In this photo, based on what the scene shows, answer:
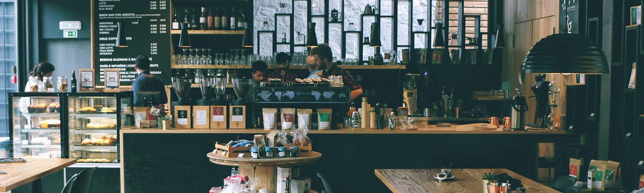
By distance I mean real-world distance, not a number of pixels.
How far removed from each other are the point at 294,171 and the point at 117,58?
176 inches

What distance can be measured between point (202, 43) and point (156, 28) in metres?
0.65

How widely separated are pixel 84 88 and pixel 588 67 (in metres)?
5.07

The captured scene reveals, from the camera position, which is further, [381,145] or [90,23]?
[90,23]

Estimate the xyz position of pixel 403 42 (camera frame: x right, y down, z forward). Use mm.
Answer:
(1173, -774, 8677)

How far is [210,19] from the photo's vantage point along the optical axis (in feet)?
25.6

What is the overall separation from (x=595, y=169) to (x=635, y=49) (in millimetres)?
1409

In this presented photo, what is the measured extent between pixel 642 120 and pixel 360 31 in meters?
4.16

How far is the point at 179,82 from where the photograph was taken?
5449 mm

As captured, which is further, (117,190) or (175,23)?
(175,23)

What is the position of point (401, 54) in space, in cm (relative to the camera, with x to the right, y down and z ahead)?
(112, -59, 852)

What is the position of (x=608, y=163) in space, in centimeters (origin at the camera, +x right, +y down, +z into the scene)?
(191, 45, 410)

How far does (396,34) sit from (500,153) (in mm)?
3178

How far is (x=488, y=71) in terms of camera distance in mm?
8525

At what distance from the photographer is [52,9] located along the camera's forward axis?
7.94 metres

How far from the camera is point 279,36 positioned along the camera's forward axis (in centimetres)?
834

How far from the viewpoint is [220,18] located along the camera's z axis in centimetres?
786

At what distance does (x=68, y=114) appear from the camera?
580 centimetres

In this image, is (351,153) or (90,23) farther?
(90,23)

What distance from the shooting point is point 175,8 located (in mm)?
7971

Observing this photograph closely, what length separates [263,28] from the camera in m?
8.34
